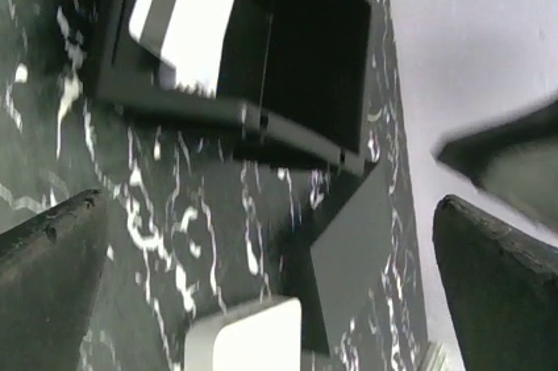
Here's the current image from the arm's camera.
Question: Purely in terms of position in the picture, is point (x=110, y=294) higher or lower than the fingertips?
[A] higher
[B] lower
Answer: [B] lower

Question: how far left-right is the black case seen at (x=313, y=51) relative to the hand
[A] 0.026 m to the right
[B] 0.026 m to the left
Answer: [A] 0.026 m to the right

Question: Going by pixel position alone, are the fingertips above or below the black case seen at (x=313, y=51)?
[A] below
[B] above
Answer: [A] below

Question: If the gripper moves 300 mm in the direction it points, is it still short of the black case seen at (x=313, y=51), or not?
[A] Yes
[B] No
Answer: [B] No

